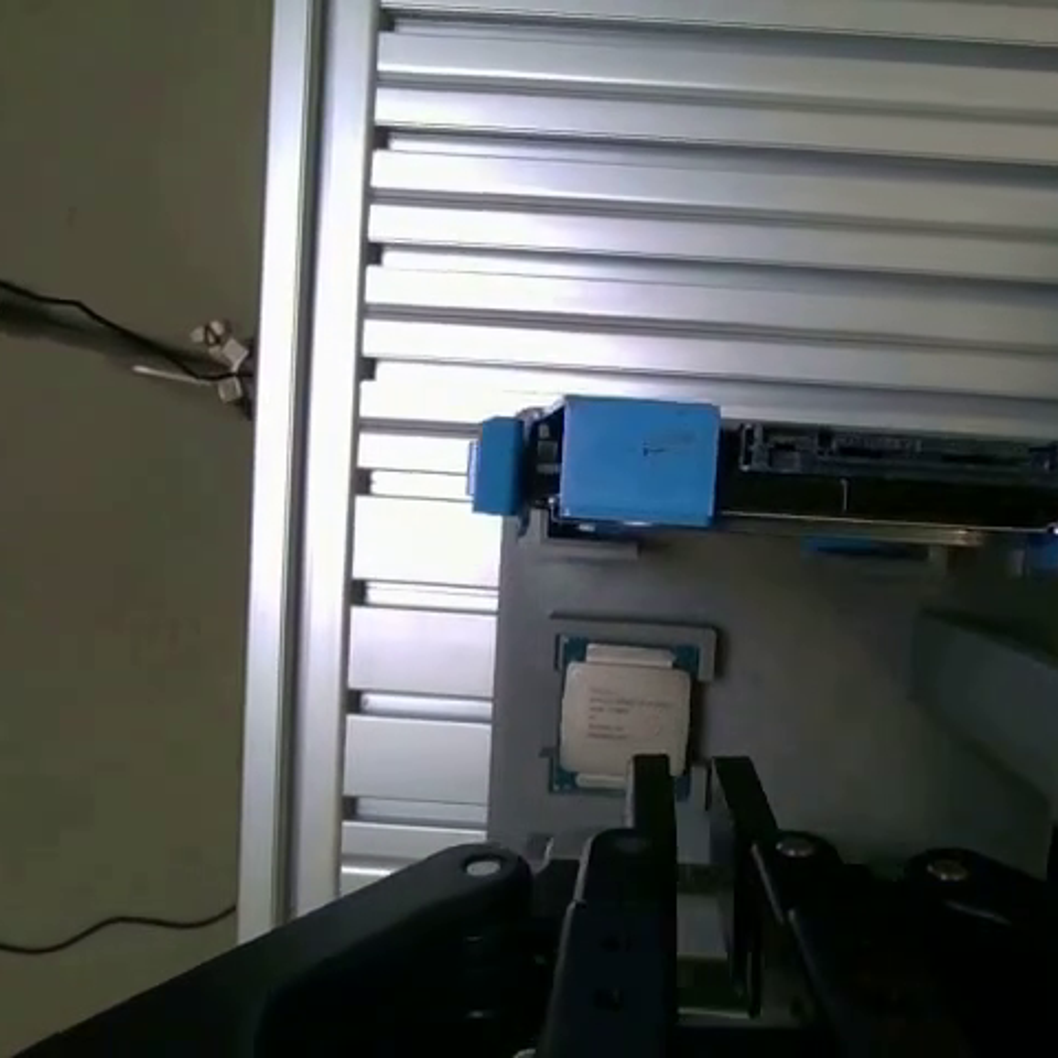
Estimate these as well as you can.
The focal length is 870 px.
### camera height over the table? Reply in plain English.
The camera is at 0.303m.

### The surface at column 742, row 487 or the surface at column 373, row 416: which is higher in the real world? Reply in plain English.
It's the surface at column 742, row 487.

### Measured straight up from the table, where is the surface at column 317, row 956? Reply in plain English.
Its height is 0.220m.

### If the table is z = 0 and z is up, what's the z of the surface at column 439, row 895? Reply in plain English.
It's 0.209m up.

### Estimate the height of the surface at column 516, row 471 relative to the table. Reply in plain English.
Its height is 0.163m.

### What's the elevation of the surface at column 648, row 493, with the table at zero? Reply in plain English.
It's 0.161m up.

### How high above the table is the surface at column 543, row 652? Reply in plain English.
It's 0.018m up.

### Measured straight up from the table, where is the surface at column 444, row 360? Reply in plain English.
It's 0.000m up.

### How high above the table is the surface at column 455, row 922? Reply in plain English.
Its height is 0.211m.

